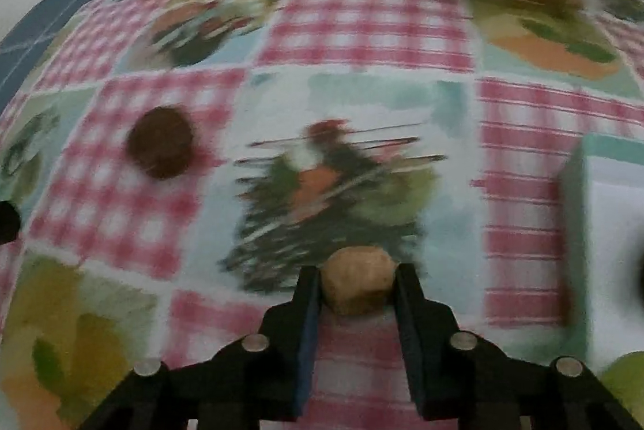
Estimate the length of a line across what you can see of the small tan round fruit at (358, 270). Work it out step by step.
Real size ≈ 2.3 cm
Edges: (356, 246), (362, 316)
Size in the image = sqrt((362 - 356)^2 + (316 - 246)^2) = 70 px
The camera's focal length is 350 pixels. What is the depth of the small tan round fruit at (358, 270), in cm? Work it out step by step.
Distance from the camera = focal length * real size / size in the image = 350 * 2.3 / 70 = 11.5 cm
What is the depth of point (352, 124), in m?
0.167
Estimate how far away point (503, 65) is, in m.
0.179
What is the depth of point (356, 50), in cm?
19.1
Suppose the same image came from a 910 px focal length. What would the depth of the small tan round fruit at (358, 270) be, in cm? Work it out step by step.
Distance from the camera = focal length * real size / size in the image = 910 * 2.3 / 70 = 29.9 cm
